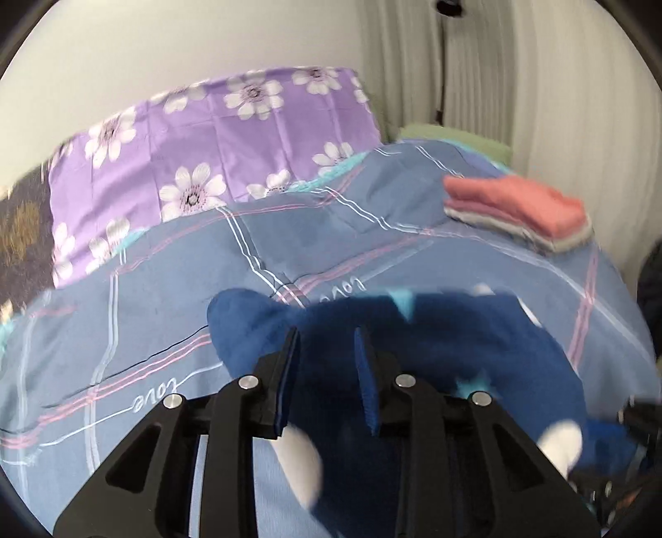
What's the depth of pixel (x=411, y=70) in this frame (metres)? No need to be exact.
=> 0.96 metres.
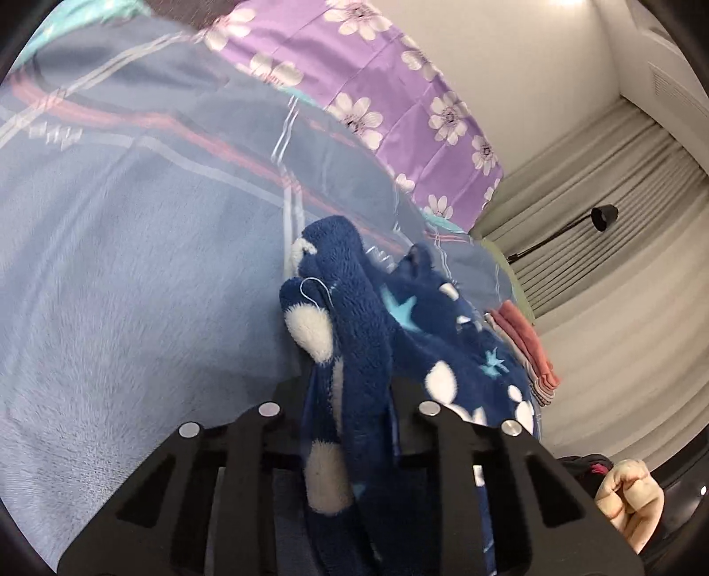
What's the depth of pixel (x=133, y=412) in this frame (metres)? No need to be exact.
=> 0.07 metres.
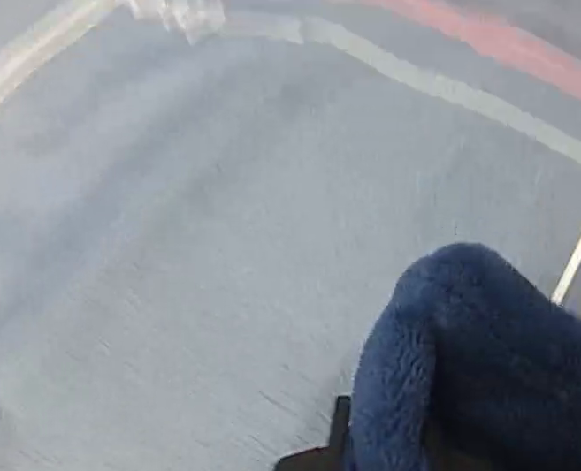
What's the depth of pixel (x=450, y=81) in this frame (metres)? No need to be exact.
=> 0.21 metres.
